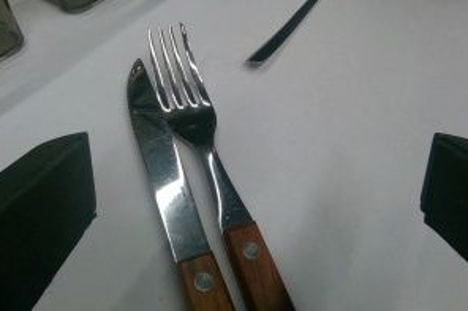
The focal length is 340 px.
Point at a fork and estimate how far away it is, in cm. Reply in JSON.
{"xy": [190, 114], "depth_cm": 16.3}
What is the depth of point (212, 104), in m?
0.168
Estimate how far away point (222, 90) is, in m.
0.178
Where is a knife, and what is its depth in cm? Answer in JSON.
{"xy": [204, 283], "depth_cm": 11.0}
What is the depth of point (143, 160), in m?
0.144
